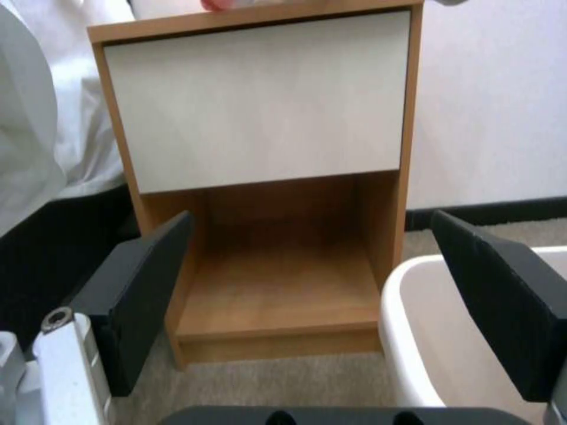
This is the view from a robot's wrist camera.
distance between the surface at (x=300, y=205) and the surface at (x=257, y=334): 12.0 inches
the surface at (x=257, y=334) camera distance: 20.8 inches
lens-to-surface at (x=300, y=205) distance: 29.8 inches
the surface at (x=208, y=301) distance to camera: 23.0 inches
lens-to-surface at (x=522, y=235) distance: 28.6 inches
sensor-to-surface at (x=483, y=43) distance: 24.8 inches
